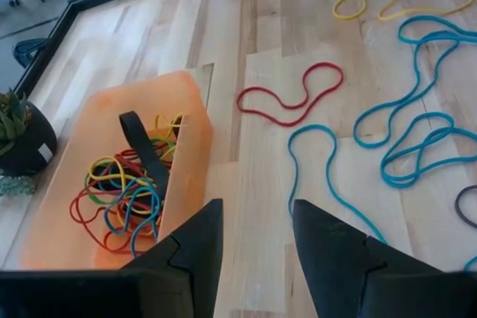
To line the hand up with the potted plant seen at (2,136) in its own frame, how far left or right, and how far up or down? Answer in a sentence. In the gripper's own frame, pointing the fingers straight at the potted plant seen at (2,136) calls for a shift of 26.4 cm left and 2.5 cm down.
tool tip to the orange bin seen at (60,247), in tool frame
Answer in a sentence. It needs 16.6 cm left, 10.5 cm down and 11.7 cm forward.
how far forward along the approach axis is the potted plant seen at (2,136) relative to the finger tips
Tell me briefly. Approx. 20.4 cm.
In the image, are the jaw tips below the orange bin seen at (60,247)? No.
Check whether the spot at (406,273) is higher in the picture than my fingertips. No.
